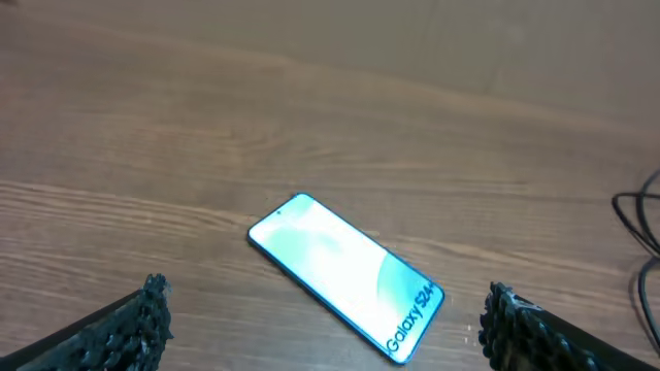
Operator: Pixel (194, 103) or pixel (434, 280), farther from camera?
Robot: Pixel (194, 103).
Operator: closer to camera: pixel (116, 208) or pixel (367, 31)?
Robot: Pixel (116, 208).
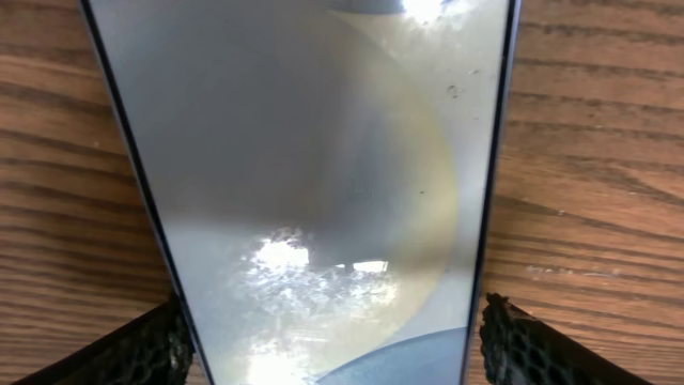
Operator: Pixel (246, 286) or pixel (247, 70), farther from camera?
Robot: Pixel (246, 286).
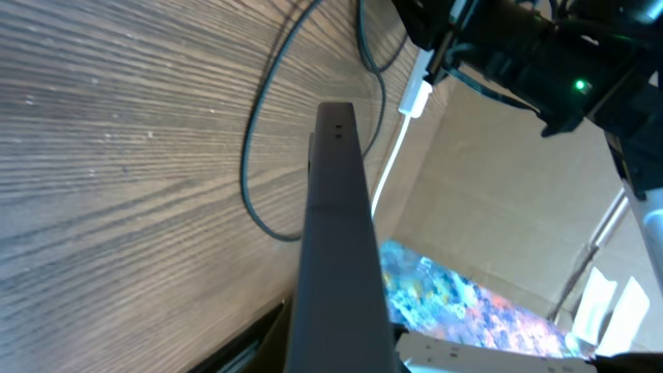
Operator: Pixel (79, 29) or pixel (557, 175), farther from camera?
Robot: Pixel (557, 175).
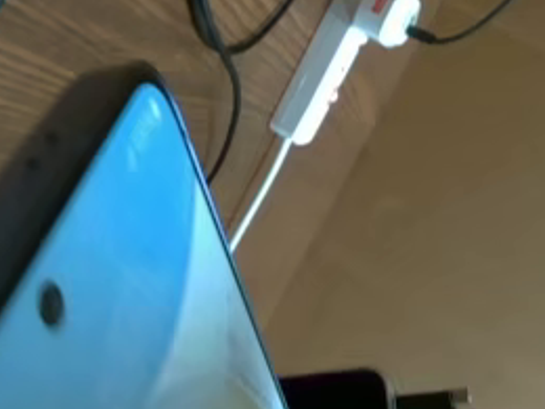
Operator: Pixel (311, 40) or pixel (493, 328), farther from camera?
Robot: Pixel (493, 328).
